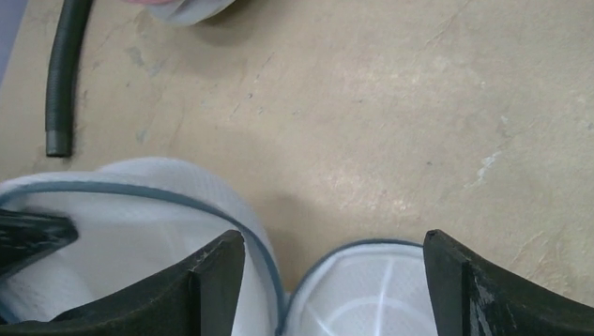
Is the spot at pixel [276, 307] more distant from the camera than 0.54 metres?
no

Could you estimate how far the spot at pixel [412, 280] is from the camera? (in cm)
24.5 centimetres

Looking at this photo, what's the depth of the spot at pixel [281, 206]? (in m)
0.319 metres

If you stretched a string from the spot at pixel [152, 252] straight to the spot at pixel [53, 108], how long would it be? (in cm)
33.4 centimetres

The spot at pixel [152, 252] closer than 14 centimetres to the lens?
no

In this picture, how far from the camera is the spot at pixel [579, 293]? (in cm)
20.0 centimetres

